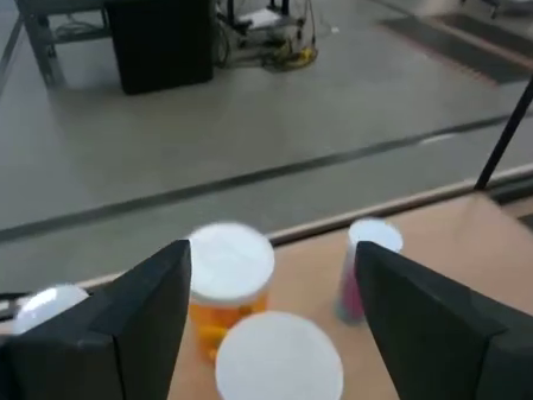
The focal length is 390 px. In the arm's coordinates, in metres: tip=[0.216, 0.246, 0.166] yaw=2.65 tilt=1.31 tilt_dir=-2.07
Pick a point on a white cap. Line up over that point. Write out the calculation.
White cap: at (277, 360)
Going straight down, the gripper lands at: (263, 357)
Gap right in the image ≈ 0.005 m
Gap up in the image ≈ -0.001 m
Image right, in the arm's axes = (cos(yaw), sin(yaw)) = (cos(2.65), sin(2.65)) = (-0.882, 0.472)
Image up, in the arm's axes = (-sin(yaw), cos(yaw)) = (-0.472, -0.882)
Move = gap right × image right + gap up × image up = 0.005 × (-0.882, 0.472) + (-0.001) × (-0.472, -0.882) = (-0.004, 0.003) m
Goal = tip + move = (0.216, 0.246) + (-0.004, 0.003) = (0.212, 0.249) m
Distance to move = √((-0.004)² + 0.003²) = 0.005 m
Lined up to begin with (within 0.02 m)? 0.005 < 0.02, so yes
